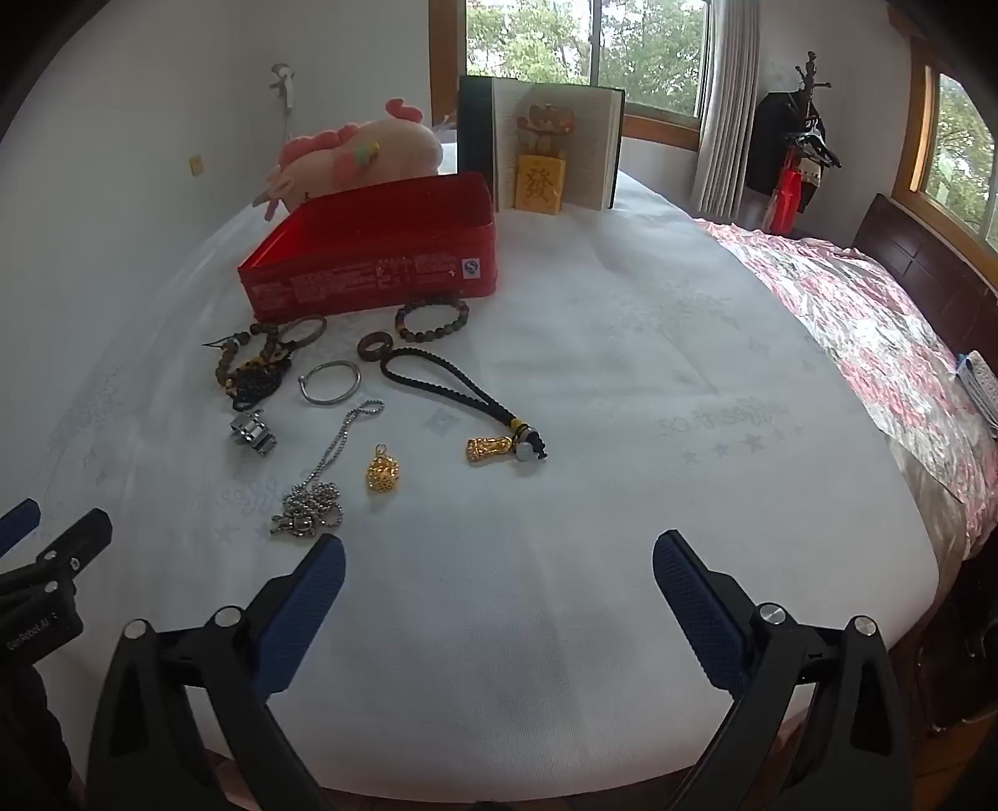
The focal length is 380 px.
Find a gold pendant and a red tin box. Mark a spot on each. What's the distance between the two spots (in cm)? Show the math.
Gold pendant: pixel (486, 446), depth ≈ 21.8 cm
Red tin box: pixel (390, 243), depth ≈ 28.1 cm
Difference in the image plane ≈ 18.1 cm
Depth difference = 28.1 - 21.8 = 6.3 cm
Distance = √(difference in the image plane² + depth difference²) = √(18.1² + 6.3²) = 19.2 cm
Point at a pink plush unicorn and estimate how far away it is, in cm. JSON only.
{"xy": [382, 150], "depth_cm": 45.4}
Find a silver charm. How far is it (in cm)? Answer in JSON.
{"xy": [251, 429], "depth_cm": 21.3}
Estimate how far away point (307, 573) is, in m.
0.082
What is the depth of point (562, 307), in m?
0.314
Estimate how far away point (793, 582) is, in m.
0.154
